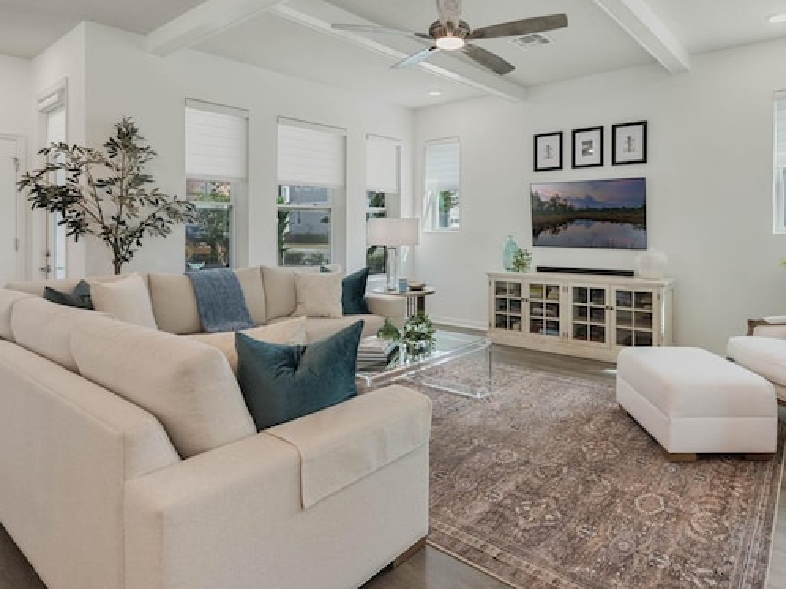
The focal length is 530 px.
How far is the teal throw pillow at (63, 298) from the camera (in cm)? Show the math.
Opposite edges: (42, 293), (92, 300)
Physical span: about 28.2 cm
Apparent span = sqrt((92 - 42)^2 + (300 - 293)^2) = 50 px
Distance from the camera = focal length * physical span / apparent span = 530 * 28.2 / 50 = 298.9 cm
